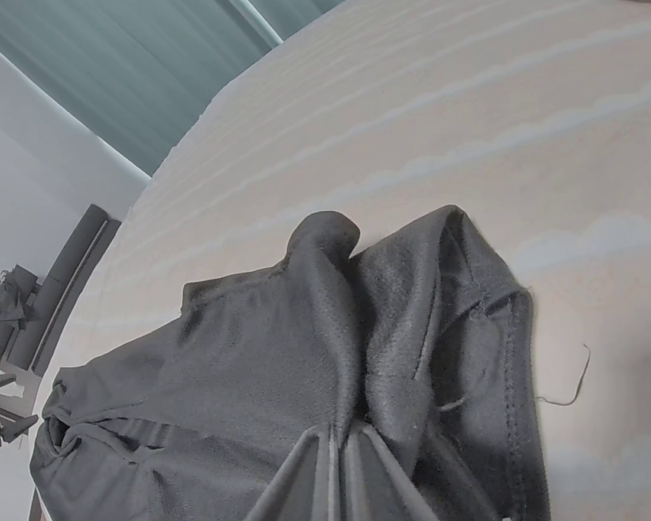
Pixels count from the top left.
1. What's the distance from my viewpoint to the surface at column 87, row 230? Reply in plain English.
The surface at column 87, row 230 sits about 179.5 centimetres away.
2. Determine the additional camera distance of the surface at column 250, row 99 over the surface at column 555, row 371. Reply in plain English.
Around 55.6 centimetres, I think.
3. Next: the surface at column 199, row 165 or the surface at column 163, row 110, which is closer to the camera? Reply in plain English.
I'd say the surface at column 199, row 165.
